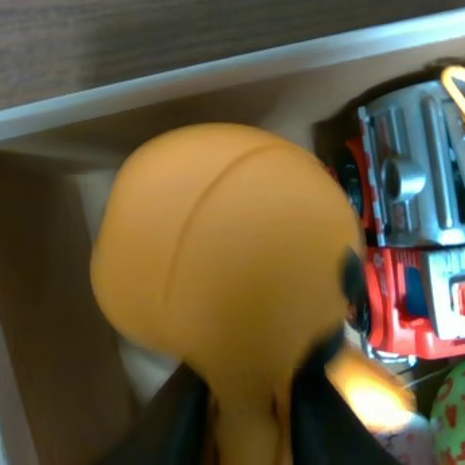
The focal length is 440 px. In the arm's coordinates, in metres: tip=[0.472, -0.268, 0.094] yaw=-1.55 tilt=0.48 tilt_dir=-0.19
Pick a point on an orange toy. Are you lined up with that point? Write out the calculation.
Orange toy: at (227, 245)
Going straight down, the gripper lands at: (237, 378)
Offset right in the image: about -0.003 m
Offset up in the image: about 0.029 m
Image right, in the arm's axes = (cos(yaw), sin(yaw)) = (cos(-1.55), sin(-1.55)) = (0.021, -1.000)
Image up, in the arm's axes = (-sin(yaw), cos(yaw)) = (1.000, 0.021)
Move = offset right * image right + offset up * image up = -0.003 * (0.021, -1.000) + 0.029 * (1.000, 0.021) = (0.029, 0.004) m
Target = tip + move = (0.472, -0.268) + (0.029, 0.004) = (0.501, -0.264) m
Length of the move = sqrt(0.029^2 + 0.004^2) = 0.029 m
Lined up (within 0.02 m)? 0.029 >= 0.02, so no
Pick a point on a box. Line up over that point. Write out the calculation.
Box: at (18, 164)
Going straight down, the gripper lands at: (237, 378)
Offset right in the image: about -0.060 m
Offset up in the image: about 0.050 m
Image right, in the arm's axes = (cos(yaw), sin(yaw)) = (cos(-1.55), sin(-1.55)) = (0.021, -1.000)
Image up, in the arm's axes = (-sin(yaw), cos(yaw)) = (1.000, 0.021)
Move = offset right * image right + offset up * image up = -0.060 * (0.021, -1.000) + 0.050 * (1.000, 0.021) = (0.049, 0.061) m
Target = tip + move = (0.472, -0.268) + (0.049, 0.061) = (0.521, -0.207) m
Length of the move = sqrt(0.049^2 + 0.061^2) = 0.078 m
Lined up to begin with (within 0.02 m)? 0.078 >= 0.02, so no
